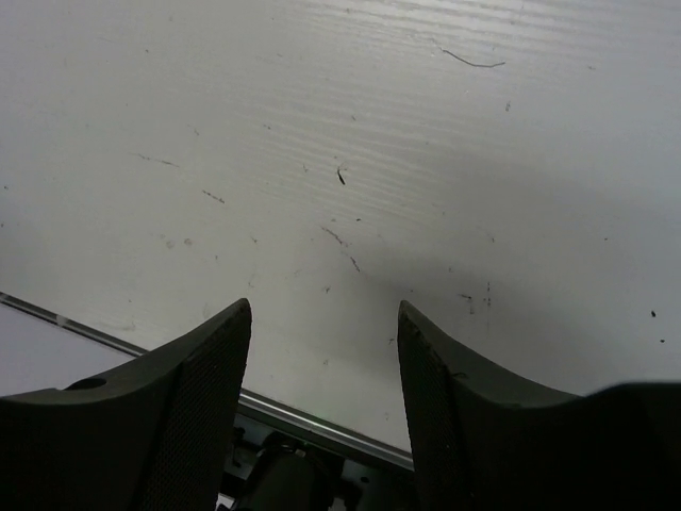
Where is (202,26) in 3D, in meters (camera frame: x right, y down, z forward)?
(-0.074, -0.126, 0.221)

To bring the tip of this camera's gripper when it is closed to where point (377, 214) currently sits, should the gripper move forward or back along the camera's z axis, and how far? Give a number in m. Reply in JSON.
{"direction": "forward", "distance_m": 0.084}

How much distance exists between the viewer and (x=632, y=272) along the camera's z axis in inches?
8.13

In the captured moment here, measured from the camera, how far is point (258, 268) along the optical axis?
27.0cm

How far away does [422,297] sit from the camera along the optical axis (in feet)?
0.800

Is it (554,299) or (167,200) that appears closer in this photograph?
(554,299)

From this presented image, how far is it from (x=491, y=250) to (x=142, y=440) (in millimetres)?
195

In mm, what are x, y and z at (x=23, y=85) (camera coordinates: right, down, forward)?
(-206, -115, 268)

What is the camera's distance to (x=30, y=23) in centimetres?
25.0

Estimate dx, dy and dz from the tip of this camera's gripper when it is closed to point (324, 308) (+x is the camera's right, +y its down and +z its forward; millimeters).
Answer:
(-4, 13, 117)

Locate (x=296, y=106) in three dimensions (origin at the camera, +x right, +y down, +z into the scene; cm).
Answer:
(-2.4, -8.3, 22.3)

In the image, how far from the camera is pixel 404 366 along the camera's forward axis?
0.128 m

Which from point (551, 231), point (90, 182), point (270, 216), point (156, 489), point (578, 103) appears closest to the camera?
point (156, 489)

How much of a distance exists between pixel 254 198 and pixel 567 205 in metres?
0.170

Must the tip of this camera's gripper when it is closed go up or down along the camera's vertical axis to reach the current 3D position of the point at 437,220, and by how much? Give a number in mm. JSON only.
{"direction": "up", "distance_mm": 39}

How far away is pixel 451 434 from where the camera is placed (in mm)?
77

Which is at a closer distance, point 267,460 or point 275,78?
point 275,78

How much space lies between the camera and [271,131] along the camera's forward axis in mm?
232

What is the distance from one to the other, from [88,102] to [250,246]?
0.445 ft

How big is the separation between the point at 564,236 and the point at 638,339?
2.76 inches

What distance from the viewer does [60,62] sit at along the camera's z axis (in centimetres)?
25.4

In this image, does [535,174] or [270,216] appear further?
[270,216]

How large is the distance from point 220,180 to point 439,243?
13.5 centimetres

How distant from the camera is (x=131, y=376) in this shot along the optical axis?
3.19 inches

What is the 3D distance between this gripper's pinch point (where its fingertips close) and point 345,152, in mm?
107

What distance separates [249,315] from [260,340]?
0.496ft

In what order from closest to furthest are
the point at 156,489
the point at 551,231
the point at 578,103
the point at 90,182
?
the point at 156,489, the point at 578,103, the point at 551,231, the point at 90,182
